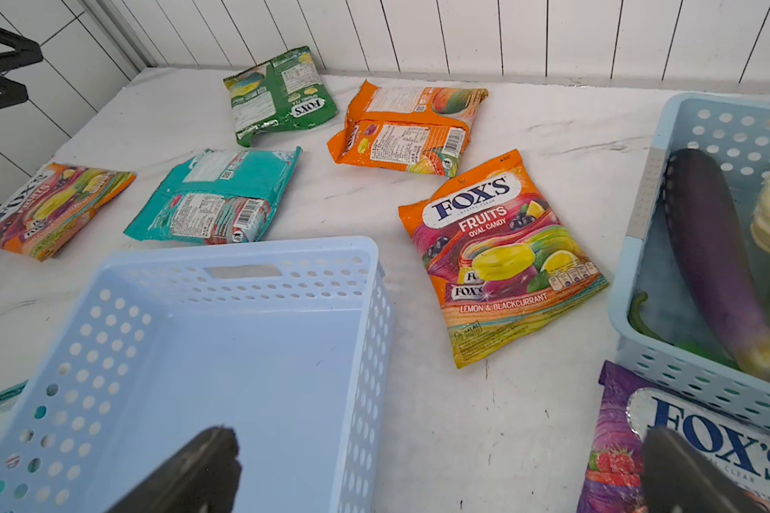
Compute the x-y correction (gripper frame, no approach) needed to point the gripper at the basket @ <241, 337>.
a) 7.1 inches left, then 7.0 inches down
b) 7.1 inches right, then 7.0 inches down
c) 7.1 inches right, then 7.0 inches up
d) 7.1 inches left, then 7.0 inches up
a) 7.1 inches left, then 7.0 inches down

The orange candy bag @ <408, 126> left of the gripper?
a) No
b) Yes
b) Yes

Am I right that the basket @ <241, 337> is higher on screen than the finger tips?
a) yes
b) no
a) yes

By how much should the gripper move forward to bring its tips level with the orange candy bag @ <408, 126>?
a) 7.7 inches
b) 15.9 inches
b) 15.9 inches

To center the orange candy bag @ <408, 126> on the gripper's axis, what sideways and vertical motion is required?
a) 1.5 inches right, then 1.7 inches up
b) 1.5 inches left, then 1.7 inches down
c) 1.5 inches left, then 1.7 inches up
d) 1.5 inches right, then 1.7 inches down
b) 1.5 inches left, then 1.7 inches down

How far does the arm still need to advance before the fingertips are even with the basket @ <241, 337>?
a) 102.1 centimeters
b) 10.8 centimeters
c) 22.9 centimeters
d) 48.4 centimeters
c) 22.9 centimeters

